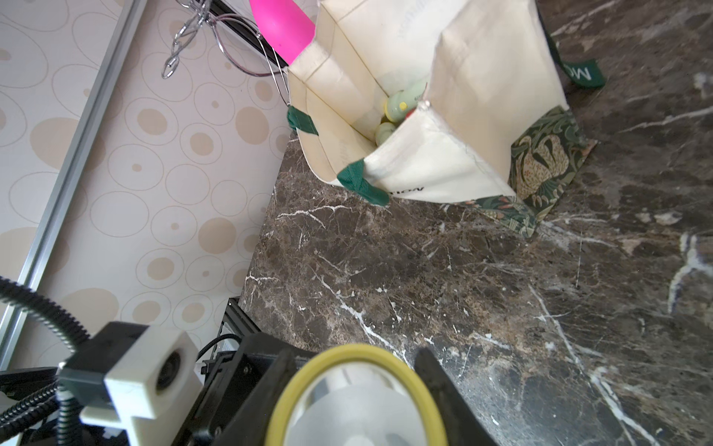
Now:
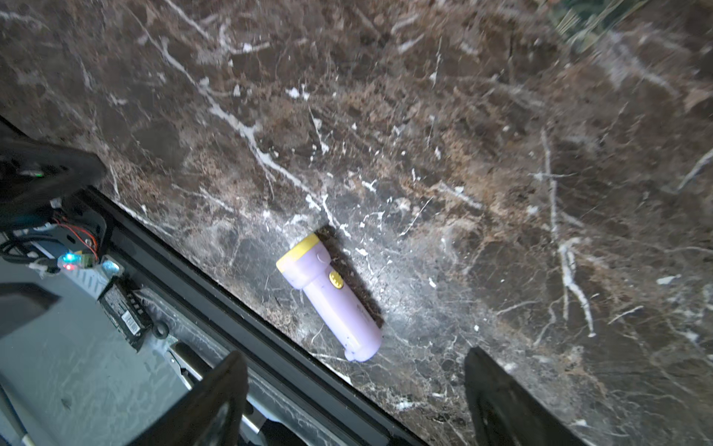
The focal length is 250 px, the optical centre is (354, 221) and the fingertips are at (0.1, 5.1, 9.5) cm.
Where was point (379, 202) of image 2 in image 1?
[438, 351]
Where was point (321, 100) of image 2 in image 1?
[393, 291]
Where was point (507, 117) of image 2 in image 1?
[501, 281]
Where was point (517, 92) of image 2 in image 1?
[502, 266]
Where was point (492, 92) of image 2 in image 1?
[486, 269]
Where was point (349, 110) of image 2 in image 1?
[408, 294]
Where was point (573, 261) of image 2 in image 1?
[612, 391]
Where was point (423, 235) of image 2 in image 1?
[475, 376]
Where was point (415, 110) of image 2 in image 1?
[444, 287]
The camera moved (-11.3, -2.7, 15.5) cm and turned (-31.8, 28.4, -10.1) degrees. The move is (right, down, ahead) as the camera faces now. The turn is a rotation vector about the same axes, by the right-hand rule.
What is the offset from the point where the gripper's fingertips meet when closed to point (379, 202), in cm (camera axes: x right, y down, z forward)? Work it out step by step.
Match in image 1: (438, 351)
Lens distortion: small
Corrected for the turn = (438, 351) rotated by (31.8, -28.4, 10.1) degrees = (297, 199)
Disparity in x = 297 - 379 = -82 px
Pixels from centre = 297 - 354 = -57 px
Depth = (focal length × move right - pixels from centre × move ahead) / disparity = (250 × (-11.3) - (-57) × 15.5) / (-82) = (-2825 - (-883.5)) / (-82) = -1941.5 / (-82) = 23.7 cm
Right of the camera = (x - centre x) × depth / focal length = (379 - 354) × 23.7 / 250 = 2.4 cm
Down from the camera = (y - centre y) × depth / focal length = (202 - 221) × 23.7 / 250 = -1.8 cm
From the fingertips = (right, down, depth) - fingertips = (2.4, -1.8, 23.7) - (0.1, 5.1, 9.5) = (2.3, -6.9, 14.2) cm
Between the fingers? no
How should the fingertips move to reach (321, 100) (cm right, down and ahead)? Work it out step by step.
Match in image 1: (393, 291)
Lens distortion: small
Corrected for the turn = (393, 291) rotated by (31.8, -28.4, 10.1) degrees = (262, 140)
Disparity in x = 262 - 321 = -59 px
Pixels from centre = 262 - 354 = -92 px
Depth = (focal length × move right - pixels from centre × move ahead) / disparity = (250 × (-11.3) - (-92) × 15.5) / (-59) = (-2825 - (-1426)) / (-59) = -1399 / (-59) = 23.7 cm
Right of the camera ≈ -3.2 cm
Down from the camera ≈ -10.6 cm
From the fingertips = (right, down, depth) - fingertips = (-3.2, -10.6, 23.7) - (0.1, 5.1, 9.5) = (-3.3, -15.7, 14.2) cm
Between the fingers? no
